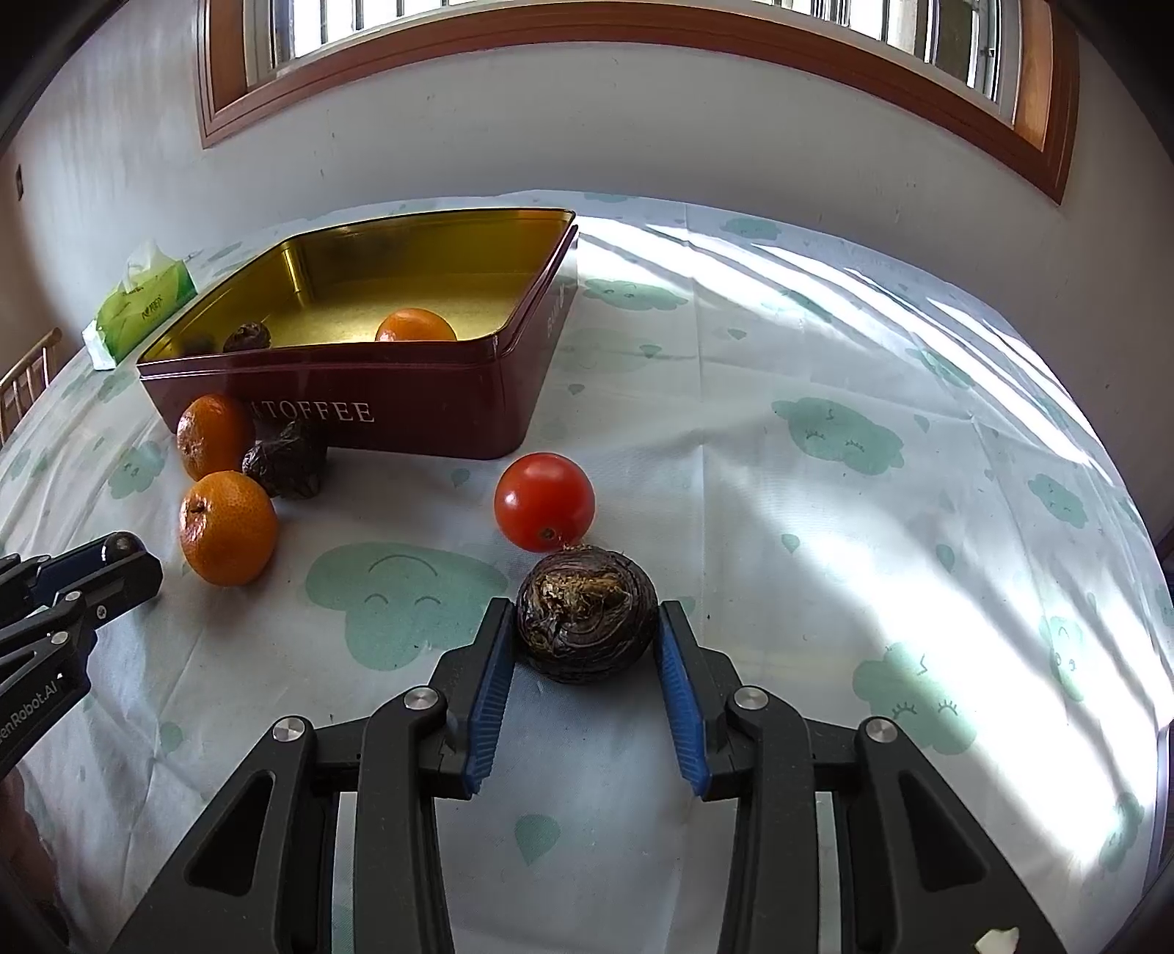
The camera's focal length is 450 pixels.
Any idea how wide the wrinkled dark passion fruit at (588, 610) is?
3.6 centimetres.
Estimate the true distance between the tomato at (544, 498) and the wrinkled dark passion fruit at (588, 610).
3.7 centimetres.
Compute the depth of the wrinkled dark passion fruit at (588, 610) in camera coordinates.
10.6 centimetres.
